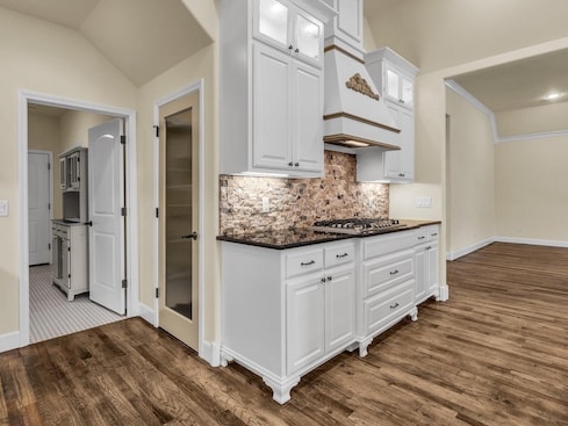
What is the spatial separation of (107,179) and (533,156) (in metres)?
9.60

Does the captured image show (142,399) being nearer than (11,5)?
Yes

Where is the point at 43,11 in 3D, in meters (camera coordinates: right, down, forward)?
(-2.08, -1.75, 2.76)

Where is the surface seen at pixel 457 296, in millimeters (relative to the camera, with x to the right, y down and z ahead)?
(2216, 1074, 4329)

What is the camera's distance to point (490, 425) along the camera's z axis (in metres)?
1.91

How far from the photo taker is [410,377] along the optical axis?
2.39 metres

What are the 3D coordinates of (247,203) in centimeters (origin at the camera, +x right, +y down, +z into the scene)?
(-31, -8, 279)

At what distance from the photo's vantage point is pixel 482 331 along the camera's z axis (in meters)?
3.23

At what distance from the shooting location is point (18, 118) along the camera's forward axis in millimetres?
2721

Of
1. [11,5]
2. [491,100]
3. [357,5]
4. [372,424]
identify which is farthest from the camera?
[491,100]

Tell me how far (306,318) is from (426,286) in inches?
83.2

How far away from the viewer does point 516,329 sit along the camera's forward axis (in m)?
3.30

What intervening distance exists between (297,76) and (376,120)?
1.03 m

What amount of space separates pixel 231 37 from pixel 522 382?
10.5 ft

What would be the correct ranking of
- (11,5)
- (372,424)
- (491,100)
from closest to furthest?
(372,424)
(11,5)
(491,100)

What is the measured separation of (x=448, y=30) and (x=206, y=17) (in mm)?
2782

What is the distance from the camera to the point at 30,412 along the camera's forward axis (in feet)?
6.35

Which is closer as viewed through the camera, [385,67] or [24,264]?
[24,264]

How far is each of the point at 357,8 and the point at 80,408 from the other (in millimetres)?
4095

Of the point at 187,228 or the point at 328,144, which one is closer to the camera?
the point at 187,228

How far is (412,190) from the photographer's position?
14.2 ft

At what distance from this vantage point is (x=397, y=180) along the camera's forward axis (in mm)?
4032

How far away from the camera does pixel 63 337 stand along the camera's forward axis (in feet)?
9.73
